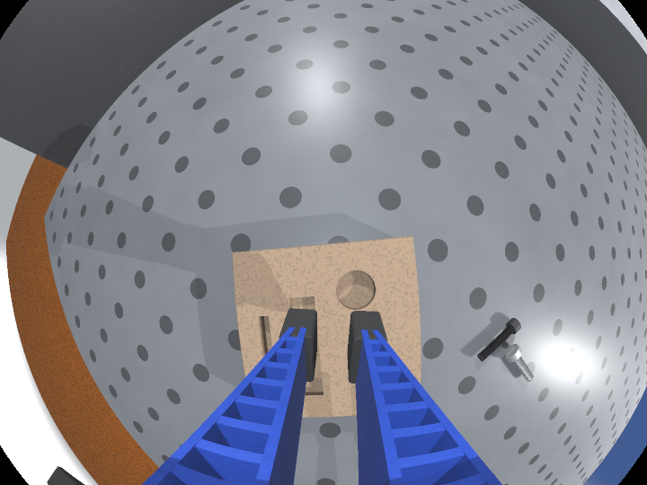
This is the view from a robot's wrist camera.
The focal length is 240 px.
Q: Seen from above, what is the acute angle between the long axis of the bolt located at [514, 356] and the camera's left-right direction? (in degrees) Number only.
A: 47
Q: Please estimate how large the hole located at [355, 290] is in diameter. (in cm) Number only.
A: 2
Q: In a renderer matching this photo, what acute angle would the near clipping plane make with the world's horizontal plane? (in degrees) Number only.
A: 9
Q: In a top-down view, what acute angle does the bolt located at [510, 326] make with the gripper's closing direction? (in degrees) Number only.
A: 35
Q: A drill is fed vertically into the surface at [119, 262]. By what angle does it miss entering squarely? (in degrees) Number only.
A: 0
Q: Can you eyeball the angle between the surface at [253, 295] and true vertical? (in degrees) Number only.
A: 90
